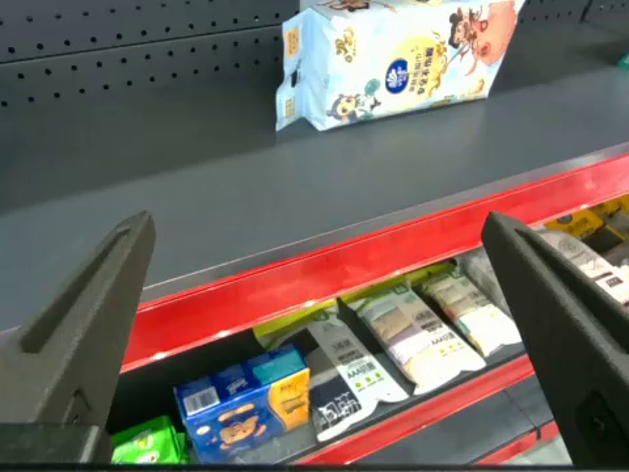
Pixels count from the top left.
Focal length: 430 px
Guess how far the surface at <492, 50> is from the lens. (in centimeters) 43.8 centimeters or so.
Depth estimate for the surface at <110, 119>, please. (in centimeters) Roughly 43.3 centimeters from the viewpoint.
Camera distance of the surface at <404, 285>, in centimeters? Roughly 80.1 centimeters from the viewpoint.
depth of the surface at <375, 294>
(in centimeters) It's roughly 78.5 centimeters from the lens.
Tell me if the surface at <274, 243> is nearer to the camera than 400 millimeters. yes
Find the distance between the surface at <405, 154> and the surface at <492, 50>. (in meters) roughly 0.151 meters
